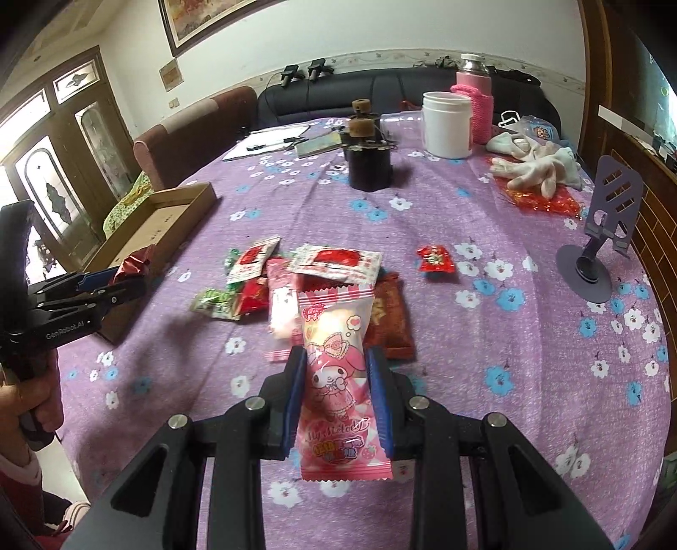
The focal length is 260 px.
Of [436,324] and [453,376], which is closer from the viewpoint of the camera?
[453,376]

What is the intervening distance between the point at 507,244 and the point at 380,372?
20.2cm

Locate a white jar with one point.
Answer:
[446, 125]

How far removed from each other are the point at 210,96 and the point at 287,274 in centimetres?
238.0

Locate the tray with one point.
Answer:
(169,211)

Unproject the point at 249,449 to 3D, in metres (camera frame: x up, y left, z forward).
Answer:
(-0.042, 0.023, 0.054)

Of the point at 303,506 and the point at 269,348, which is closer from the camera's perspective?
the point at 303,506

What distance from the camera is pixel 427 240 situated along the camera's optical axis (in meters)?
0.248

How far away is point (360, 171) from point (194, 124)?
4.861ft

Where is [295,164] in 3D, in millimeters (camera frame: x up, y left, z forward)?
(223, 77, 443)

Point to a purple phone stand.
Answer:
[612, 199]

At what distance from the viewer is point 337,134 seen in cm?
50.3

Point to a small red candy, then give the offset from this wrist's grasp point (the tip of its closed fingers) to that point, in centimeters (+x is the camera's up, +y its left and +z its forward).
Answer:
(436, 258), offset (5.9, -8.4, 8.3)

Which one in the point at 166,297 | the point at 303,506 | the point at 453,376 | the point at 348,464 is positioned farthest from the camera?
the point at 166,297

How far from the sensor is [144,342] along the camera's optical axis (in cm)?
22.6

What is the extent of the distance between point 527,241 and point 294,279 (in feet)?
0.778

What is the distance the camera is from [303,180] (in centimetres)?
37.5

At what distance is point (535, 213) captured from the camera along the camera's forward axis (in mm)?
240

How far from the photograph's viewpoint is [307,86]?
123.1 centimetres

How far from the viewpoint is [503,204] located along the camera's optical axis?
0.256 metres

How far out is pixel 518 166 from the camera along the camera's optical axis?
0.885 feet
